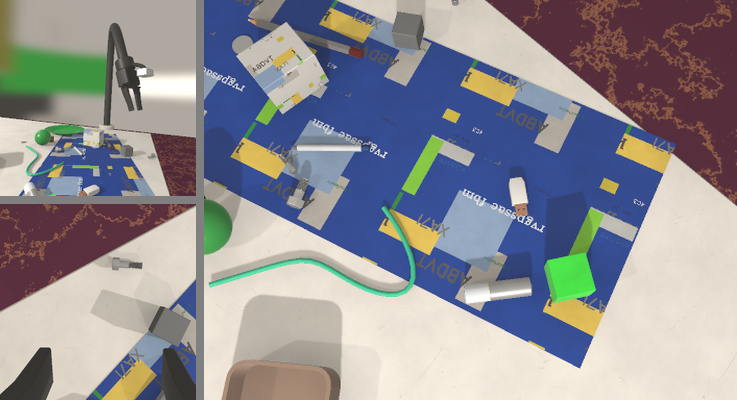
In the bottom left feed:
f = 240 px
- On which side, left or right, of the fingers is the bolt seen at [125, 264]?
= right
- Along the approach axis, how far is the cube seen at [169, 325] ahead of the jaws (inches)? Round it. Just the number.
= 4
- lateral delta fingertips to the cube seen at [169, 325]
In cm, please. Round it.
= right by 6
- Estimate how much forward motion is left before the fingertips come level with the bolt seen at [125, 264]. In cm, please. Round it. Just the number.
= 15
